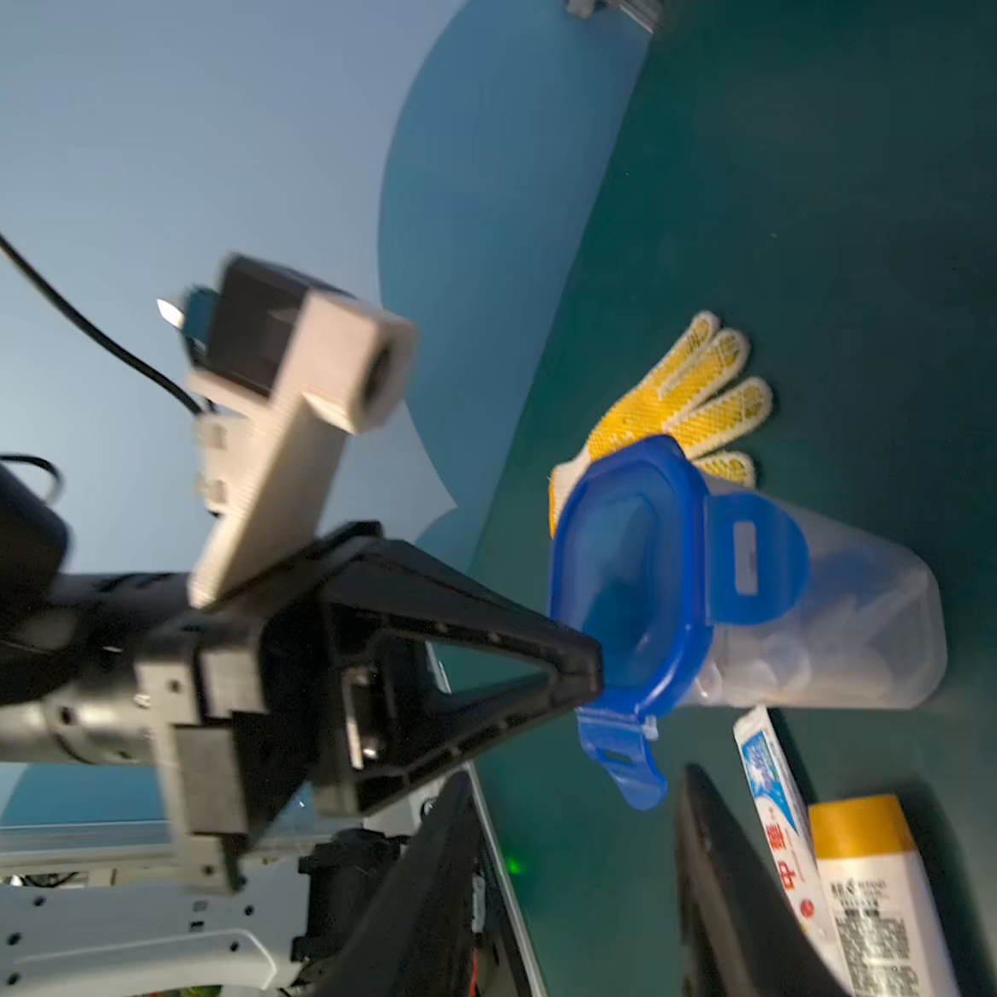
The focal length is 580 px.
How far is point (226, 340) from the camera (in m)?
0.148
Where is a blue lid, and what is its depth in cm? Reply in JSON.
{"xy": [643, 533], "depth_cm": 18.2}
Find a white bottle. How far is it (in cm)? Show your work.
Pixel: (889, 933)
Edge pixels: (836, 931), (933, 904)
Apparent span = sqrt((933 - 836)^2 + (931 - 904)^2) = 101 px
Physical span ≈ 3.7 cm
Depth = focal length * physical span / apparent span = 580 * 3.7 / 101 = 21.2 cm
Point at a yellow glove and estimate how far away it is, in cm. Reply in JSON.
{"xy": [660, 408], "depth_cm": 41.9}
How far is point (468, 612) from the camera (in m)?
0.163
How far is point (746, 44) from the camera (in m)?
0.436
